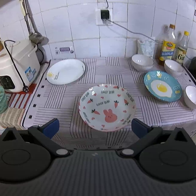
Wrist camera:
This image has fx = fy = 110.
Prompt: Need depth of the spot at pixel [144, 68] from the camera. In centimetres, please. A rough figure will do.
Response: 51

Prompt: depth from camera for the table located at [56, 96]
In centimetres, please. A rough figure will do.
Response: 45

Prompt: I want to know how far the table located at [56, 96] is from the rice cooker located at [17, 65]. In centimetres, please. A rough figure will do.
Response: 23

